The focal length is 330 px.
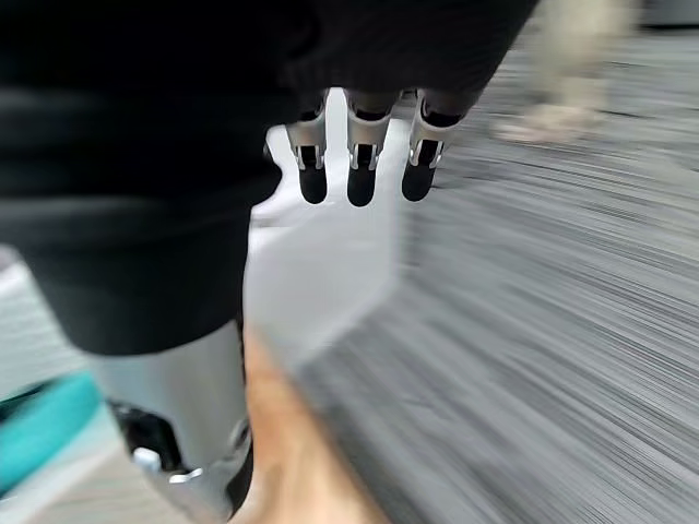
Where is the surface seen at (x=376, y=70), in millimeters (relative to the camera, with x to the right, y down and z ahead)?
(7, -40, 64)

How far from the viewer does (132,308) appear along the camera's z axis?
0.066 m

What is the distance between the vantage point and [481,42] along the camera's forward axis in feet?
0.203

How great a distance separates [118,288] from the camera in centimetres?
6.3

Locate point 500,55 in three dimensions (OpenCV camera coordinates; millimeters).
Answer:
(34, -46, 69)

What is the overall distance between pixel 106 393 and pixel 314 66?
0.274ft

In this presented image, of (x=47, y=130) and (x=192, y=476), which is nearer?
(x=47, y=130)

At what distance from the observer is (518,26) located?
0.210ft

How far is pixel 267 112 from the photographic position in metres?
0.062

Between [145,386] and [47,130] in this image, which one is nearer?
[47,130]

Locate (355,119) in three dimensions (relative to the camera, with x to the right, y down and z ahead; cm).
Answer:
(0.7, -7.1, 15.1)

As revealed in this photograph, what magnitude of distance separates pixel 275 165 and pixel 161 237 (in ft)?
0.093

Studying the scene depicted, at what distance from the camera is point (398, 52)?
6.1cm

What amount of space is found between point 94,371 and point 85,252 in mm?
32

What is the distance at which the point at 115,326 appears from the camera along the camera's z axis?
0.067 metres

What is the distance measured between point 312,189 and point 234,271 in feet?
0.383

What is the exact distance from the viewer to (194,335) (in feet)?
0.248

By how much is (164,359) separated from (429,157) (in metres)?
0.133

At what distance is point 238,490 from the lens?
97mm
